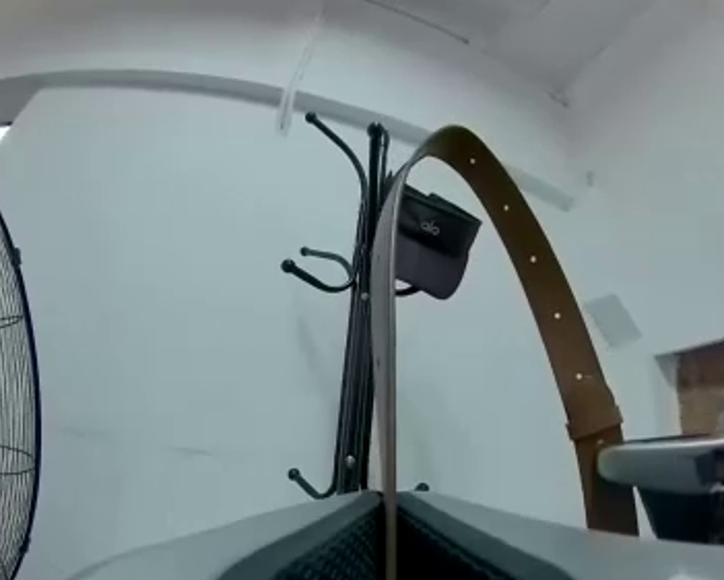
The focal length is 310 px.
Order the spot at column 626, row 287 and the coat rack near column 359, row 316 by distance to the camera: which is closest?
Should be the coat rack near column 359, row 316.

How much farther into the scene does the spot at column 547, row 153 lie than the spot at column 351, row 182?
The spot at column 547, row 153 sits 0.399 meters further back.

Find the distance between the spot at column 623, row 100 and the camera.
Maybe 1.247 meters.

